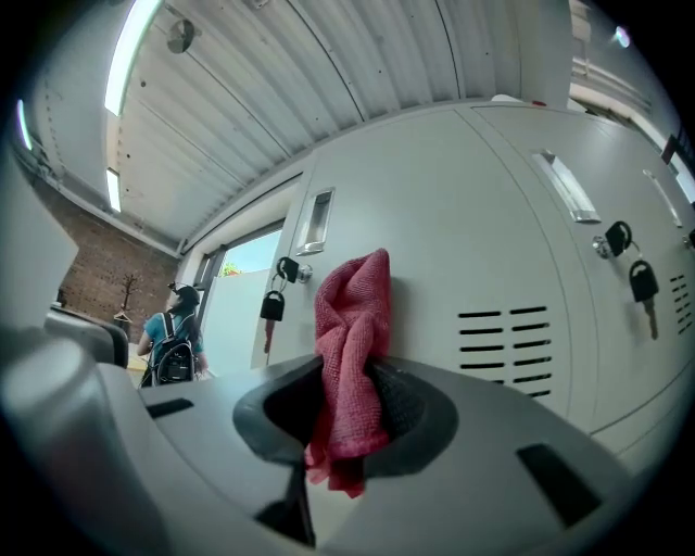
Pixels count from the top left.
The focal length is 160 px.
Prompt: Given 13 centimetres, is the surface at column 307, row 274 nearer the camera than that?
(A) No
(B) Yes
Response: (A)

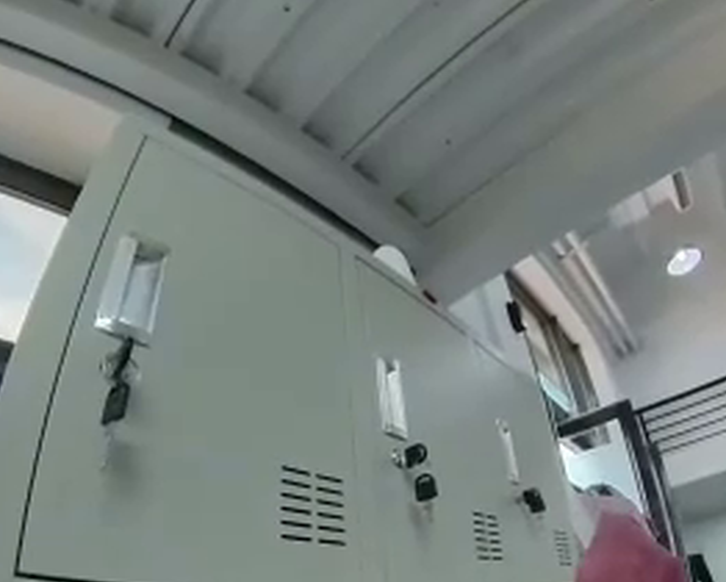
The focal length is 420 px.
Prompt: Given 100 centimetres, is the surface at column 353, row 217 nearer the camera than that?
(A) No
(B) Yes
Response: (A)

